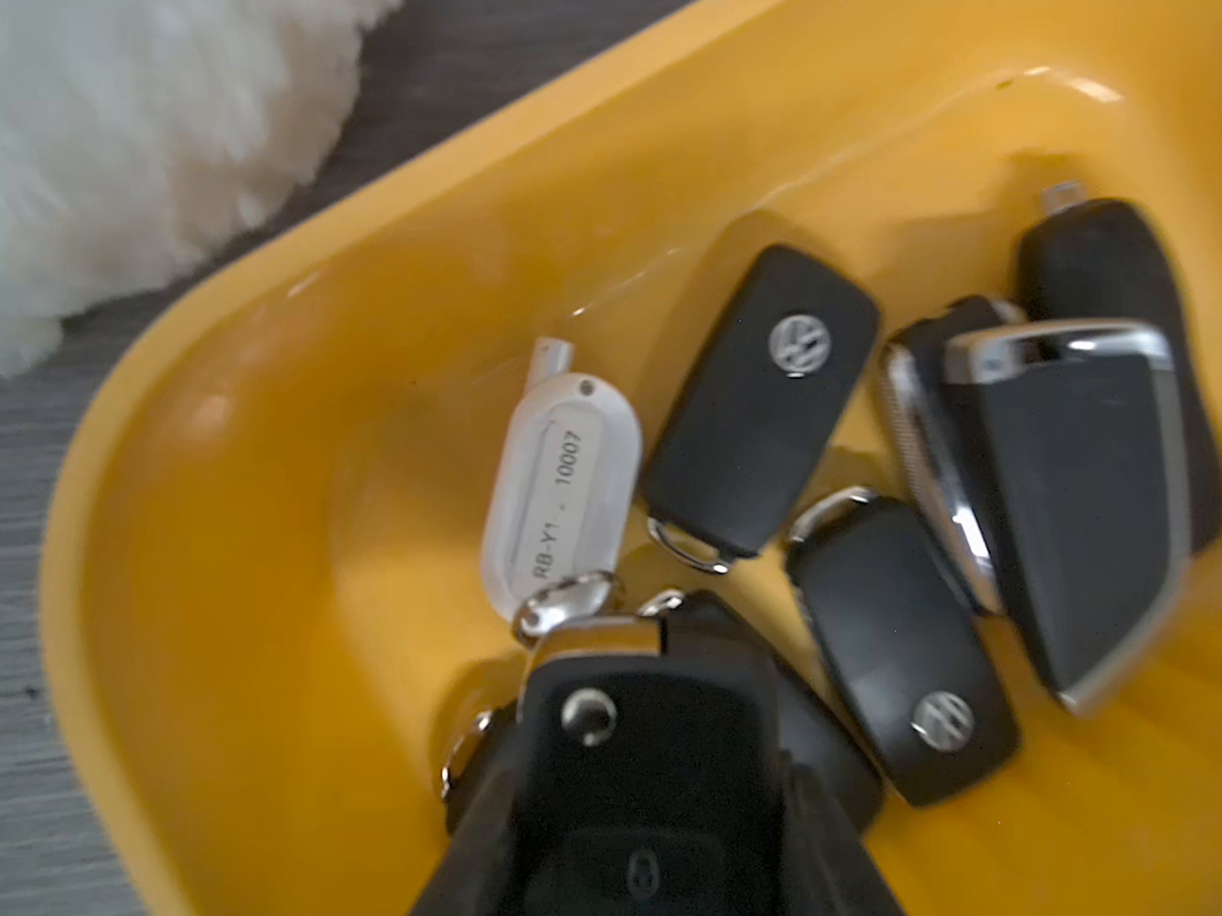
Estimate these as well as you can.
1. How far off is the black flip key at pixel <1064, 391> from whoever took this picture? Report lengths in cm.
About 13.3 centimeters from the camera.
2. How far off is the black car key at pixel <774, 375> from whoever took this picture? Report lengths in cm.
About 14.0 centimeters from the camera.
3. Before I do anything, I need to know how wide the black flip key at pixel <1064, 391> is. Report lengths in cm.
I'd say 4.3 centimeters.
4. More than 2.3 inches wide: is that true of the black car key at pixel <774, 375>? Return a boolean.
False
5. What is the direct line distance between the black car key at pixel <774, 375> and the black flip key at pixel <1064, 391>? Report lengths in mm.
My estimate is 59 millimeters.
